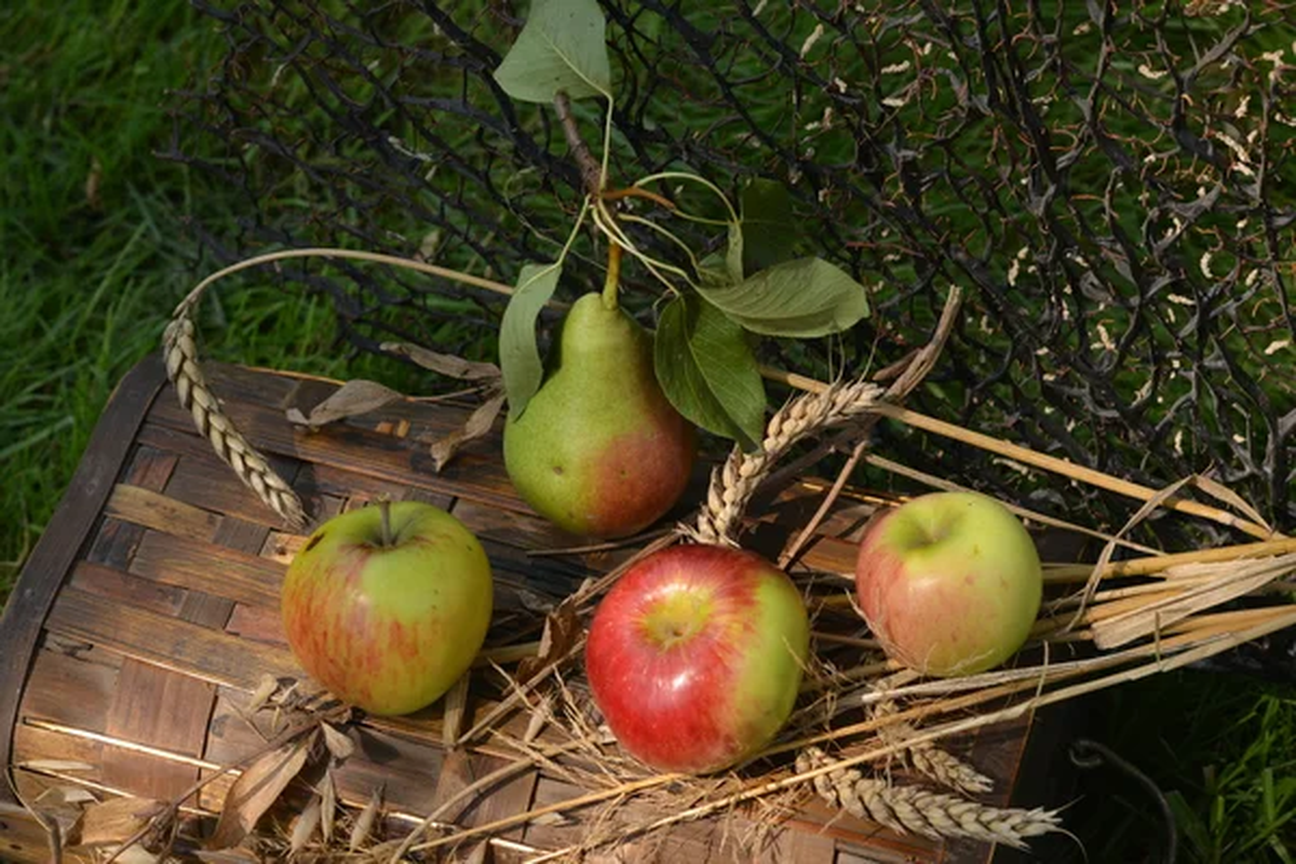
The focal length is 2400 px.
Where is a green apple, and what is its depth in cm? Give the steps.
Location: (389, 605)
Opposite edges: (318, 681), (463, 525)
Apparent size = √((463 − 318)² + (681 − 525)²) = 213 px
Real size ≈ 7.6 cm
Depth = focal length × real size / apparent size = 2400 × 7.6 / 213 = 85.6 cm
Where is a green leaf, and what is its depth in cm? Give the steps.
Location: (793, 299)
Opposite edges: (707, 299), (867, 299)
Apparent size = 867 − 707 = 160 px
Real size ≈ 5.8 cm
Depth = focal length × real size / apparent size = 2400 × 5.8 / 160 = 87.0 cm
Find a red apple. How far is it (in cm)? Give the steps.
Location: (698, 657)
Opposite edges: (636, 757), (759, 558)
Apparent size = √((759 − 636)² + (757 − 558)²) = 234 px
Real size ≈ 8.0 cm
Depth = focal length × real size / apparent size = 2400 × 8.0 / 234 = 82.1 cm
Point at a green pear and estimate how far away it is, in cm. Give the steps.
Location: (599, 430)
Opposite edges: (599, 294), (599, 536)
Apparent size = 536 − 294 = 242 px
Real size ≈ 9.0 cm
Depth = focal length × real size / apparent size = 2400 × 9.0 / 242 = 89.3 cm
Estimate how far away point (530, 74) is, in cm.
87.9
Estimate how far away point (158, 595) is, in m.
0.934
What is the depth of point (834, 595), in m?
0.897
